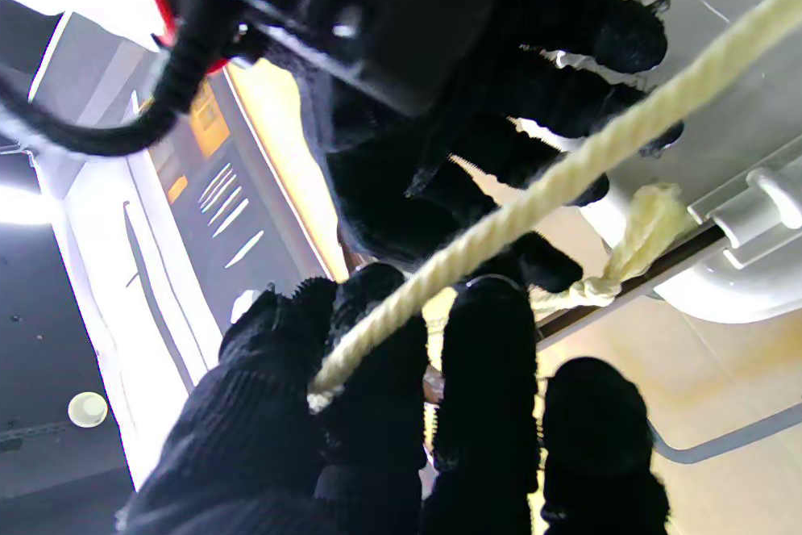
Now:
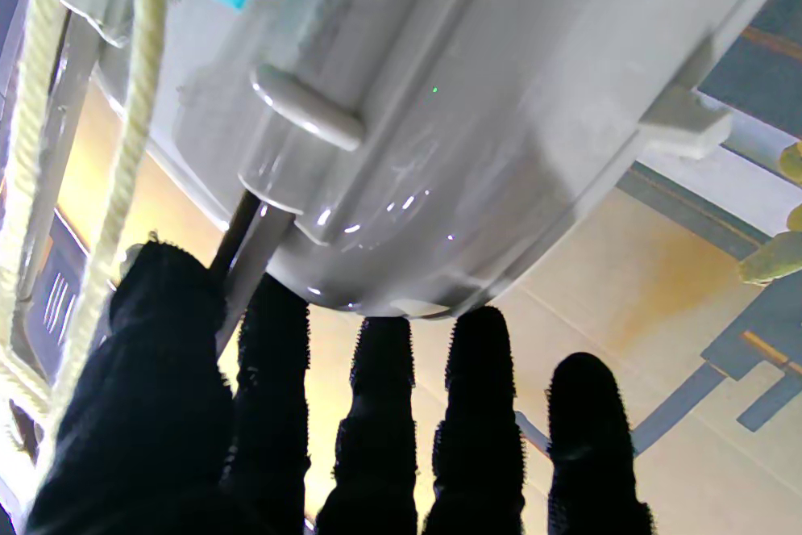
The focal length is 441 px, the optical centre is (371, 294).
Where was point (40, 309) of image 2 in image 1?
[196, 190]
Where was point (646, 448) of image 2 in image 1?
[730, 449]
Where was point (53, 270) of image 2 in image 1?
[225, 161]
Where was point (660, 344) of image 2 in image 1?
[773, 380]
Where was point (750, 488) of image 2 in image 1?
[801, 497]
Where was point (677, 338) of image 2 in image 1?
[789, 379]
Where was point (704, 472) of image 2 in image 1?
[770, 478]
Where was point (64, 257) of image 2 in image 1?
[239, 152]
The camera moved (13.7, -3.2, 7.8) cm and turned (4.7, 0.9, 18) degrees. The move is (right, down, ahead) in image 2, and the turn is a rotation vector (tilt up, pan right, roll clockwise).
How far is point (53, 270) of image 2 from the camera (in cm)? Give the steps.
Same point in image 1: (225, 161)
Lens distortion: small
With the camera's turn undone = (225, 161) rotated by (-4.7, -0.9, -18) degrees = (192, 250)
Shift in x = 192 - 53 = 139 px
Pixels from centre = 192 - 371 = -179 px
Depth = (focal length * move right - pixels from centre * move ahead) / shift = (441 * 13.7 - (-179) * 7.8) / 139 = (6041.7 - (-1396.2)) / 139 = 7437.9 / 139 = 53.5 cm
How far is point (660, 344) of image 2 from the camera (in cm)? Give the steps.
Same point in image 1: (773, 380)
Lens distortion: small
With the camera's turn undone = (773, 380) rotated by (-4.7, -0.9, -18) degrees = (776, 288)
Shift in x = 776 - 660 = 116 px
Pixels from centre = 776 - 371 = 405 px
Depth = (focal length * move right - pixels from centre * move ahead) / shift = (441 * 13.7 - 405 * 7.8) / 116 = (6041.7 - 3159) / 116 = 2882.7 / 116 = 24.9 cm
